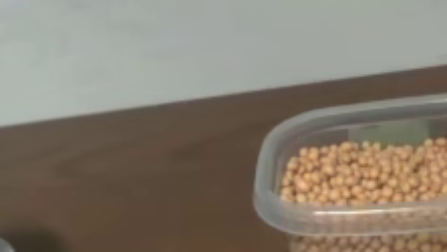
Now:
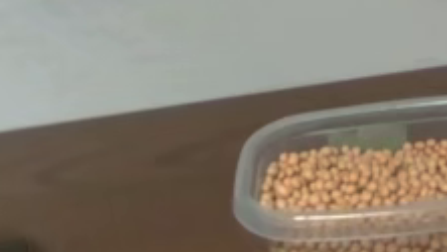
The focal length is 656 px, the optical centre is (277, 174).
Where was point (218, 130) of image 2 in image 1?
[238, 124]
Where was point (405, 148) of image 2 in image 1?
[427, 144]
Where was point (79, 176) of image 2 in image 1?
[98, 169]
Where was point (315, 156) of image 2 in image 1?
[335, 151]
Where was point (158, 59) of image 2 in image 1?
[177, 53]
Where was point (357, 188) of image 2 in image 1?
[378, 184]
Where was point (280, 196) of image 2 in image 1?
[300, 191]
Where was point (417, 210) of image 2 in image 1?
[438, 207]
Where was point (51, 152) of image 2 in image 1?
[71, 144]
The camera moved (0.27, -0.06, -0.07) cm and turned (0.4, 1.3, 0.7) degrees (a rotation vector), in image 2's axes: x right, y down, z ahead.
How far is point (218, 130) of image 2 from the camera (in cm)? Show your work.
Same point in image 1: (238, 124)
Lens distortion: small
Corrected for the turn = (238, 124) rotated by (-0.4, -1.3, -0.7) degrees = (222, 129)
Disparity in x = 222 - 218 = 4 px, too small to triangulate
Depth ≈ 57.3 cm
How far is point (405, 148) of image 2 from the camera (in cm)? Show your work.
Same point in image 1: (427, 144)
Lens distortion: small
Corrected for the turn = (427, 144) rotated by (-0.4, -1.3, -0.7) degrees = (411, 147)
Disparity in x = 411 - 405 = 6 px, too small to triangulate
Depth ≈ 39.0 cm
